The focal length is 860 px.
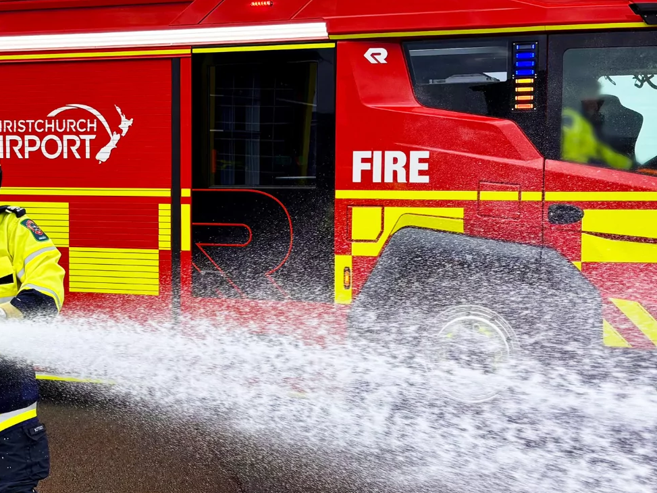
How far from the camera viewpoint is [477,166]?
530 centimetres

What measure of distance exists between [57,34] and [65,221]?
1.30 meters

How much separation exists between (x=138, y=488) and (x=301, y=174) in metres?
2.26

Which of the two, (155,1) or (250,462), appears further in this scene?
(155,1)

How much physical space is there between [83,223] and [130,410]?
4.39 ft

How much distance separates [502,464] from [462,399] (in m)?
0.54

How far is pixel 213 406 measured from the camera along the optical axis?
6054mm

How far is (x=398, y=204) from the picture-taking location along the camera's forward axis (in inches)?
213

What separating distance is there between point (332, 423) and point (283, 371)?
46 centimetres

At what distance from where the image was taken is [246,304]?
223 inches

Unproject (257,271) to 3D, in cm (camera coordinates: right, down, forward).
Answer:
(-47, 16, 565)

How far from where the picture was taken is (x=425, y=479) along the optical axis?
484 cm

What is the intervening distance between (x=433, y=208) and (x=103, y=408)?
2615 millimetres

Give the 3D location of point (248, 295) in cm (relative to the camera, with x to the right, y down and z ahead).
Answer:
(-53, 32, 567)

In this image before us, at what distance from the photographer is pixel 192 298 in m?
5.76

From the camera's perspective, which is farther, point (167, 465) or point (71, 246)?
point (71, 246)

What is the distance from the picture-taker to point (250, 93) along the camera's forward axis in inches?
225

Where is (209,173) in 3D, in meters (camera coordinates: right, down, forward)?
(-0.80, -0.48, 5.73)

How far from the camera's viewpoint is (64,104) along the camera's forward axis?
19.2ft

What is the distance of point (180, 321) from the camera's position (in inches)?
228
